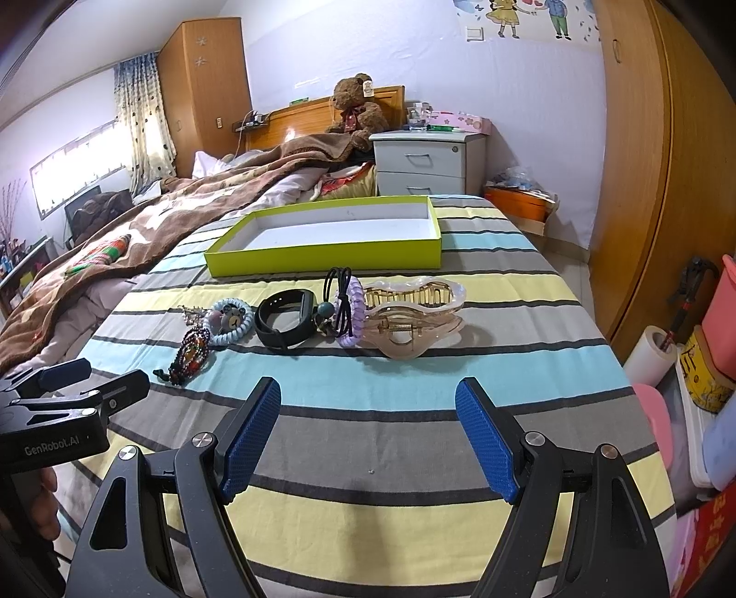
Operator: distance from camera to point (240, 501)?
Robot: I'd estimate 11.8 cm.
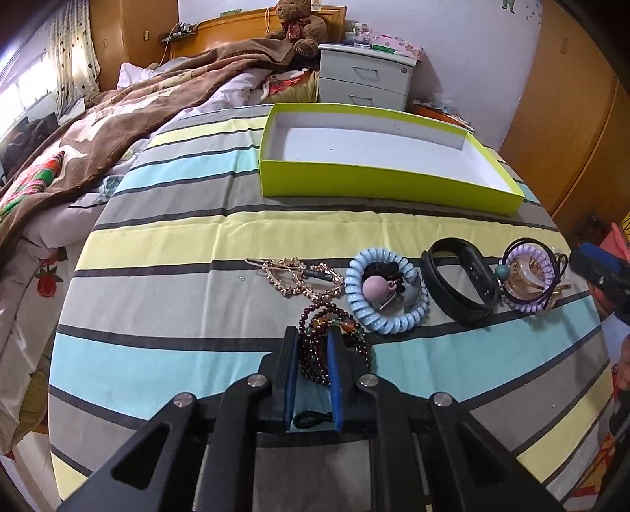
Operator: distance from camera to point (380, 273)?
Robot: I'd estimate 13.7 cm.
